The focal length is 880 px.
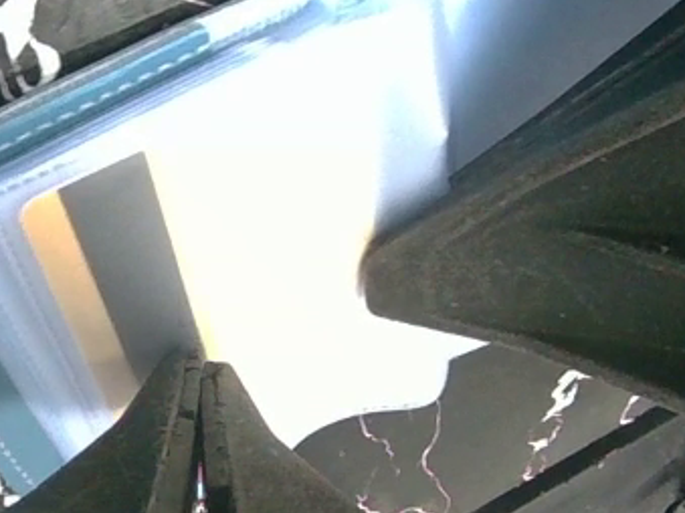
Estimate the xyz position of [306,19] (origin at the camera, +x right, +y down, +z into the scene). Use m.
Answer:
(-0.006, -0.035, 0.129)

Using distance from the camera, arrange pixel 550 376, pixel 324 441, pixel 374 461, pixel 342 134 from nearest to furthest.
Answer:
pixel 342 134 < pixel 324 441 < pixel 374 461 < pixel 550 376

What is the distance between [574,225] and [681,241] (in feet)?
0.048

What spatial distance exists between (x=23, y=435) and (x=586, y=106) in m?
0.107

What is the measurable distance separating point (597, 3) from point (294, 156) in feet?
0.199

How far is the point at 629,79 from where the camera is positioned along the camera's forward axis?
0.126 metres

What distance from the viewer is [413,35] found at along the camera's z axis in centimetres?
14.1

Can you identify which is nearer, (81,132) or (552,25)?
(81,132)

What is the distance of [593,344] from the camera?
0.145 meters

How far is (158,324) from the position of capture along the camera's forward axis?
149 mm

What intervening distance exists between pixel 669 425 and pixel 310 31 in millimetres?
253

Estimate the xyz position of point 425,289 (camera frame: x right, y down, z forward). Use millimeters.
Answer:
(13, 6, 152)

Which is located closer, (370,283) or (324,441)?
(370,283)

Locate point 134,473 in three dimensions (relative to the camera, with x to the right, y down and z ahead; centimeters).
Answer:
(-2.2, 2.3, 8.9)

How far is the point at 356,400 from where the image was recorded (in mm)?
199

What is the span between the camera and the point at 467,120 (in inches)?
6.23

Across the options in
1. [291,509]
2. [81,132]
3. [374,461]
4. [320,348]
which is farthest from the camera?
[374,461]

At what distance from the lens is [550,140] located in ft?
0.427

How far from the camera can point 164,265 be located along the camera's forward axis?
14.1 cm

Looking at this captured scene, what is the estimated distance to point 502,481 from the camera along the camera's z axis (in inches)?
11.30

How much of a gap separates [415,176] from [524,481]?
6.67 inches

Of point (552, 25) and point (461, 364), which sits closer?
point (552, 25)

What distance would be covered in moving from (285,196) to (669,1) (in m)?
0.080
